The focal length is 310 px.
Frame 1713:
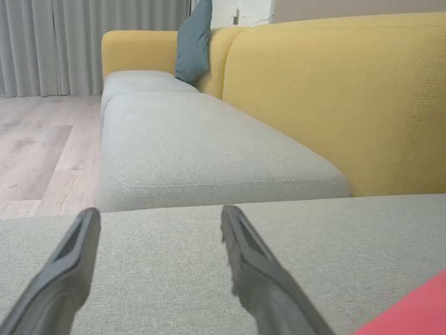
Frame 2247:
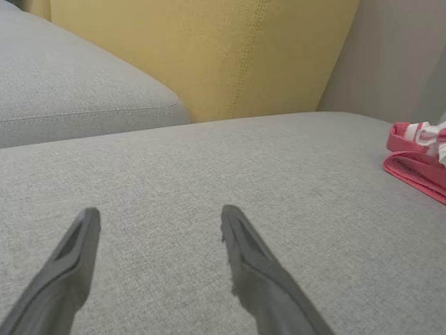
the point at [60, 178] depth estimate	21.6 centimeters.
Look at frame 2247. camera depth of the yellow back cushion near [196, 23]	62.1 centimeters.
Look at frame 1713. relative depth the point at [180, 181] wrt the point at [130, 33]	-202.4 centimeters.
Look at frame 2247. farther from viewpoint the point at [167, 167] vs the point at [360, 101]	The point at [360, 101].
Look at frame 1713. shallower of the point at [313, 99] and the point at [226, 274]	The point at [226, 274].
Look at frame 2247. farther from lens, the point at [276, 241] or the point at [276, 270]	The point at [276, 241].
